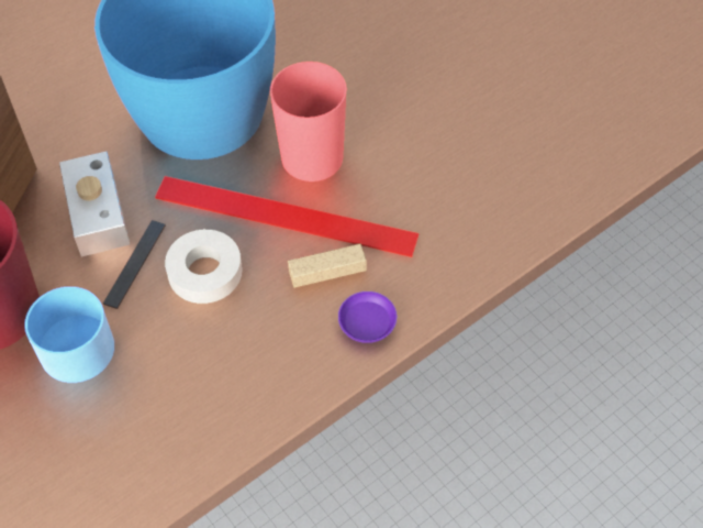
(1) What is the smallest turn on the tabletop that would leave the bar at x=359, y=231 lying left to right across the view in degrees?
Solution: 16
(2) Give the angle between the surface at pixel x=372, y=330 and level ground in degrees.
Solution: 0
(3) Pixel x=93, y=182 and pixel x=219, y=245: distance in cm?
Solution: 13.2
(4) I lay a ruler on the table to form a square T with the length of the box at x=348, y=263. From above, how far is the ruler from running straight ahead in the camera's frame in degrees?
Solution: 15
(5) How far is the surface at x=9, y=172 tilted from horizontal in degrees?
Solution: 90
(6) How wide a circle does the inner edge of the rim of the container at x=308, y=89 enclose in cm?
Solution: 6.6
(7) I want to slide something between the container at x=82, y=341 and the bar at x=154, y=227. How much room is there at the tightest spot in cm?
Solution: 1.7
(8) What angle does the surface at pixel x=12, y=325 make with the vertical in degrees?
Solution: 4
